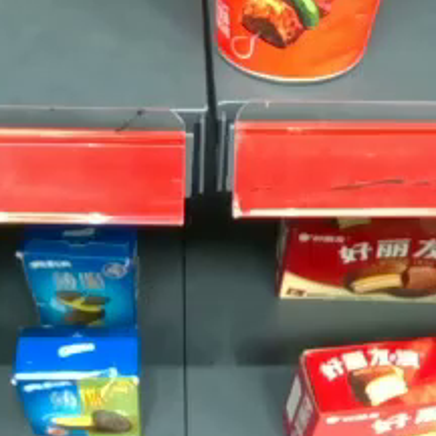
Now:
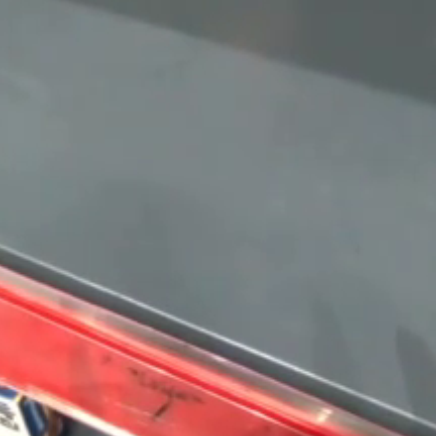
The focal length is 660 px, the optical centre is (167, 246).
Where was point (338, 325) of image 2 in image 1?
out of view
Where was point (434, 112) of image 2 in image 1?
out of view
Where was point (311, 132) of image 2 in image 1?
out of view
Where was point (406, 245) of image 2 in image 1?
out of view
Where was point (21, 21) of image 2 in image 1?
out of view
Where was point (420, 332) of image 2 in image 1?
out of view
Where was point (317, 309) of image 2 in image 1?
out of view
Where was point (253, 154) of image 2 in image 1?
out of view
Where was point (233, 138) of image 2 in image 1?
out of view
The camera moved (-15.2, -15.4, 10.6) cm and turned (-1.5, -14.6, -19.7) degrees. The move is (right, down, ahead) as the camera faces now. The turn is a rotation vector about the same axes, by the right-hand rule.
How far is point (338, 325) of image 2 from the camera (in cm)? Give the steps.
Match in image 1: out of view, so can't triangulate
Estimated depth ≈ 20.1 cm
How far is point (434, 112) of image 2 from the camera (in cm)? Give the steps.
Match in image 1: out of view, so can't triangulate
Estimated depth ≈ 25.8 cm
